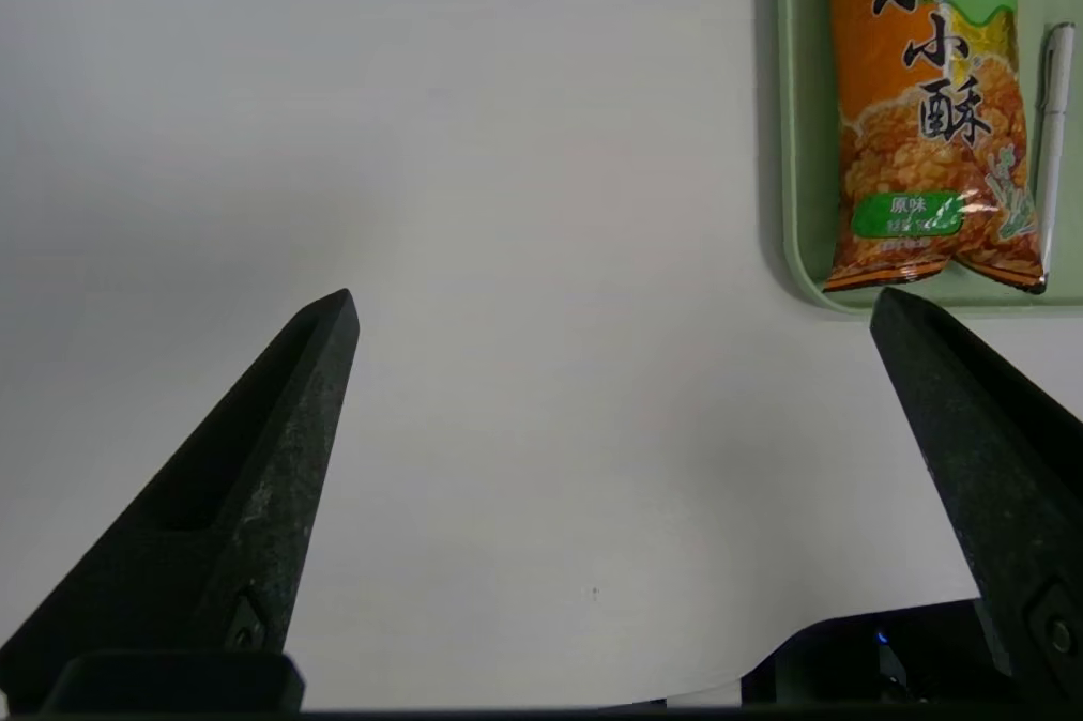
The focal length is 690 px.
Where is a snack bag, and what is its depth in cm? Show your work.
Location: (936, 205)
Endpoints: (841, 120), (1025, 121)
Size in pixels = √((1025 − 841)² + (121 − 120)²) = 184 px
Real size ≈ 7.7 cm
Distance from the camera = focal length × real size ÷ size in pixels = 690 × 7.7 ÷ 184 = 28.9 cm
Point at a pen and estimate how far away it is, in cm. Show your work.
Location: (1065, 32)
Endpoints: (1040, 225), (1061, 24)
Size in pixels = √((1061 − 1040)² + (225 − 24)²) = 202 px
Real size ≈ 10.4 cm
Distance from the camera = focal length × real size ÷ size in pixels = 690 × 10.4 ÷ 202 = 35.5 cm
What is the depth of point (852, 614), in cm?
32.3
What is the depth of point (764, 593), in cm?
31.2
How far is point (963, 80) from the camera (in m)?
0.281
